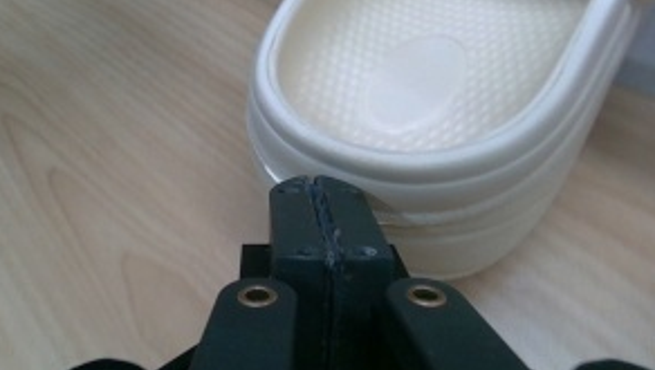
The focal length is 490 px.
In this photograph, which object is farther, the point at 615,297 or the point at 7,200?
the point at 7,200

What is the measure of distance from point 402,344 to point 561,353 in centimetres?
9.4

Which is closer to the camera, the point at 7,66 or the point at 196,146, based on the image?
the point at 196,146

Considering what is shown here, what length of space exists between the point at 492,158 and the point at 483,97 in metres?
0.058

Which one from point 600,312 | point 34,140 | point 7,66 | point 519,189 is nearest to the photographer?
point 519,189

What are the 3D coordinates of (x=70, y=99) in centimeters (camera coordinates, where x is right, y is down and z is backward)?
(-12.0, -4.0, -21.6)

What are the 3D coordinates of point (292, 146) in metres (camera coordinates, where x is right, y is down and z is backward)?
(-0.009, -0.010, -0.122)

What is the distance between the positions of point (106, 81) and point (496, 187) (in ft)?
0.609

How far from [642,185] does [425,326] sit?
133 mm

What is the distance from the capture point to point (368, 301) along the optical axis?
0.079 meters

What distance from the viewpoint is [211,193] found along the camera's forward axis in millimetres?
180

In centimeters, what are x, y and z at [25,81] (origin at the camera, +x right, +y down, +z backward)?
(-15.0, -5.2, -22.7)

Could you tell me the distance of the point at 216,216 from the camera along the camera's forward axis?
0.174 metres

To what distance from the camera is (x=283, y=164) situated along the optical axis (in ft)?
0.435

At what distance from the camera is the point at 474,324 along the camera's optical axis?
2.68 inches

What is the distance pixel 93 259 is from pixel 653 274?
0.180 metres

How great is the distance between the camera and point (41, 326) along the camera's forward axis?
0.518 ft

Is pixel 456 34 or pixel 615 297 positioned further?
pixel 456 34

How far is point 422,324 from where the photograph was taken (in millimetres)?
67

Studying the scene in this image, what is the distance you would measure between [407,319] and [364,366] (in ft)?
0.053

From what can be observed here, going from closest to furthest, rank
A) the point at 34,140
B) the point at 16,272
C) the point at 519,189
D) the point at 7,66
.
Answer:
the point at 519,189 < the point at 16,272 < the point at 34,140 < the point at 7,66

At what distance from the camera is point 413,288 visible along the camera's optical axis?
0.076 meters

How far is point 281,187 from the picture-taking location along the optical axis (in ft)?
0.356
